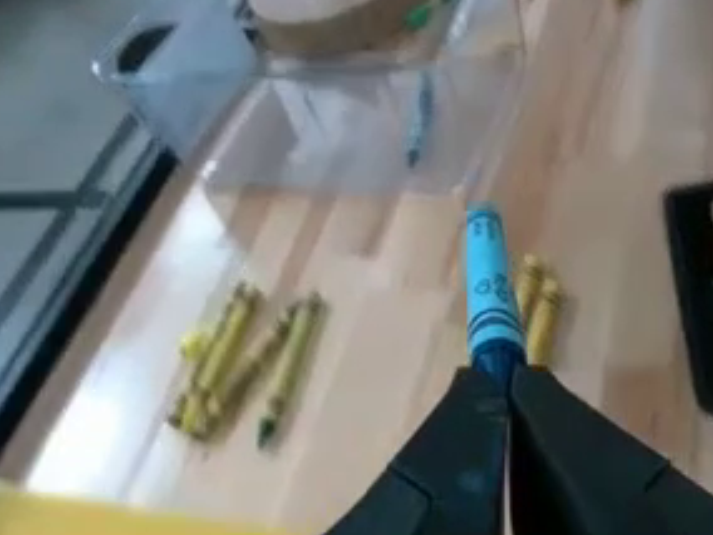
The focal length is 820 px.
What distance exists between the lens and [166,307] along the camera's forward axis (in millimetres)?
492

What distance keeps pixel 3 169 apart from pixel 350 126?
2.256 metres

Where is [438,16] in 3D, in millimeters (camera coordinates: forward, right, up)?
(597, 61, 185)

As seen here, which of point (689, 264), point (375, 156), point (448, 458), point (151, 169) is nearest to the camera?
point (448, 458)

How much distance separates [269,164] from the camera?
20.24 inches

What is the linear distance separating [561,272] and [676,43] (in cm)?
18.5

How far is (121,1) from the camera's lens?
2.948 metres

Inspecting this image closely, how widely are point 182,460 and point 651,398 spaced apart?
0.227 meters

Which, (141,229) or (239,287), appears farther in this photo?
(141,229)

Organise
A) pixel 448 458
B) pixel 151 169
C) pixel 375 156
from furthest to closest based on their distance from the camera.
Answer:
pixel 151 169 > pixel 375 156 > pixel 448 458

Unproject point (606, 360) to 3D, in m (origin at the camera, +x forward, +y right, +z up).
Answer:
(0.359, 0.113, -0.042)

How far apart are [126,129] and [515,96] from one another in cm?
200.9

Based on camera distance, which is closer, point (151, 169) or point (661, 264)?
point (661, 264)

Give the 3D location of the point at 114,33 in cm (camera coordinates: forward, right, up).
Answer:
(280.0, -80.4, 78.2)

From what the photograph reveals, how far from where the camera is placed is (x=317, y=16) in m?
0.590

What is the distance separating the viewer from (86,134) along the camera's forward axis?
2.414 metres

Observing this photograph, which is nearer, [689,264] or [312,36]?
[689,264]

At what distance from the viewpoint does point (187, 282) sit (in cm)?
50.1

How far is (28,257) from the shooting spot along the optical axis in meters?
2.112

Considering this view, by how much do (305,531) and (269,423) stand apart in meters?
0.060

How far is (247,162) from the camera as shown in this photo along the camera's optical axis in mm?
521

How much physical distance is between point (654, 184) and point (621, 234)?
0.037m

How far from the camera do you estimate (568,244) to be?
0.410 meters
